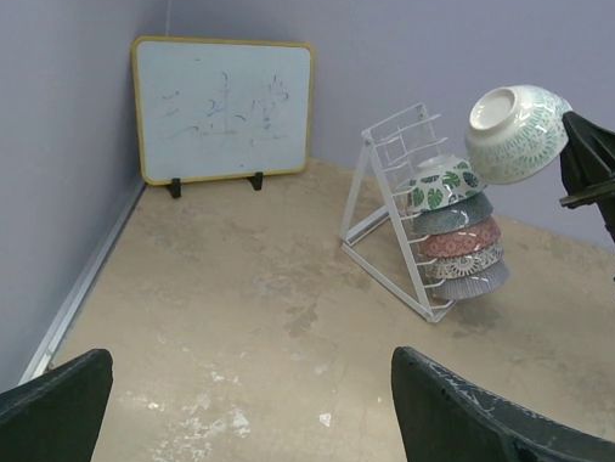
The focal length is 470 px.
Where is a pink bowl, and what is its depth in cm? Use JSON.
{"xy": [456, 243], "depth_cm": 67.0}
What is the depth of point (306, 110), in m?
0.822
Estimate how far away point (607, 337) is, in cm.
82.0
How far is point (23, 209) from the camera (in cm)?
47.7
